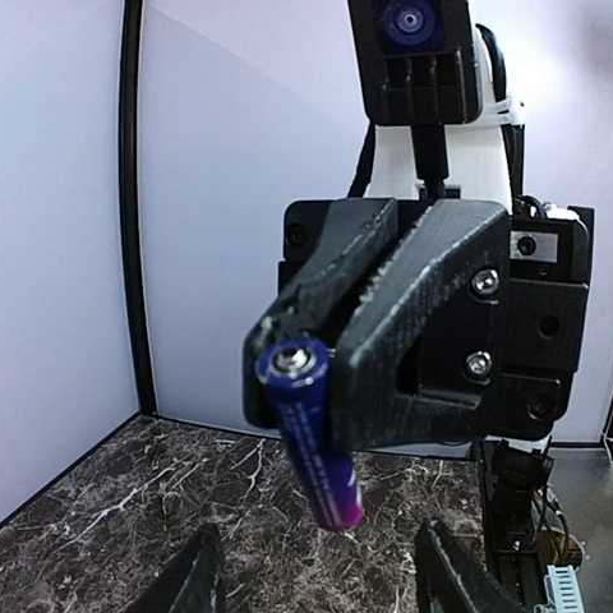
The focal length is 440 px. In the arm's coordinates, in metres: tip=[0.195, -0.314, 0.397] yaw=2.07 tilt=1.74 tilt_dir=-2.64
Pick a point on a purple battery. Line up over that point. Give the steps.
Purple battery: at (291, 370)
Where the gripper would land: (322, 540)
Offset right in the picture ~ -0.005 m
Offset up in the picture ~ -0.021 m (measured parallel to the ground, though from here the point appears above the landing spot)
Picture right, in the arm's axes = (cos(yaw), sin(yaw)) = (cos(2.07), sin(2.07)) = (-0.479, 0.878)
Picture up, in the arm's axes = (-sin(yaw), cos(yaw)) = (-0.878, -0.479)
Move = offset right * picture right + offset up * picture up = -0.005 * (-0.479, 0.878) + (-0.021) * (-0.878, -0.479) = (0.021, 0.006) m
New position = tip + move = (0.195, -0.314) + (0.021, 0.006) = (0.216, -0.308) m
Length of the move = sqrt(0.021**2 + 0.006**2) = 0.022 m
Already lined up (within 0.02 m)? 0.022 >= 0.02, so no
